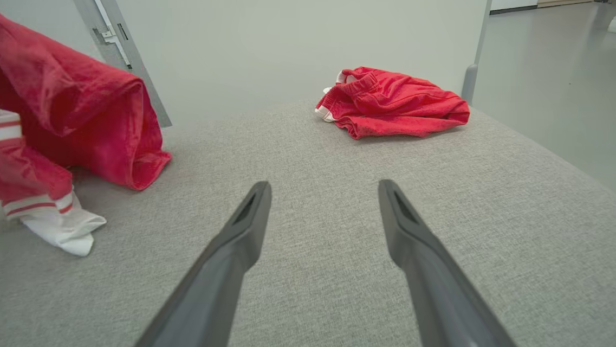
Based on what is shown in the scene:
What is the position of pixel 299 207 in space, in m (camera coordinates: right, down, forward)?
(-0.007, 0.031, 0.240)

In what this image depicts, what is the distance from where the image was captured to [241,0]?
1.994 ft

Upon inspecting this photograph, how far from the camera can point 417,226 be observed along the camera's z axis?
0.272ft

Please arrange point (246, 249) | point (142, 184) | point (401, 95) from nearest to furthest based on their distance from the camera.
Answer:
point (246, 249) → point (142, 184) → point (401, 95)

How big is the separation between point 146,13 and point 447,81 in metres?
0.878

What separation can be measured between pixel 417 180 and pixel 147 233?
24.9cm

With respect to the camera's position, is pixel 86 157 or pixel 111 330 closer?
pixel 111 330

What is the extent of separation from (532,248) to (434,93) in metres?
0.202

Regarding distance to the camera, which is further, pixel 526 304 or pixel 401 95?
pixel 401 95

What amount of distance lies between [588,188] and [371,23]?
642mm

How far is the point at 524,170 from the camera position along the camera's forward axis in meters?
0.253

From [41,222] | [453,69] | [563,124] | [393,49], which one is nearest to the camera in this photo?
[41,222]

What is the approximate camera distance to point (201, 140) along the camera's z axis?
0.361 m

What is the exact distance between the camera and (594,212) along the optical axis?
207 mm

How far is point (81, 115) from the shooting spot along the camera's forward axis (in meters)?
0.239

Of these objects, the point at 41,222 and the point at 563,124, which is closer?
the point at 41,222

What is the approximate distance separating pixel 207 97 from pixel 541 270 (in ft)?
2.438

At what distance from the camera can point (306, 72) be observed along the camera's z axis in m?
0.742

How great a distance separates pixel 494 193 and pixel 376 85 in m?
0.161

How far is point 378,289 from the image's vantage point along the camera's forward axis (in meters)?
0.179

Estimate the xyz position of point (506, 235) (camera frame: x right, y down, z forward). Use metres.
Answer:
(0.153, 0.047, 0.199)

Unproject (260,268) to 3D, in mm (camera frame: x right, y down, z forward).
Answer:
(-35, 70, 199)

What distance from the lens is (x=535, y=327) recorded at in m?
0.150
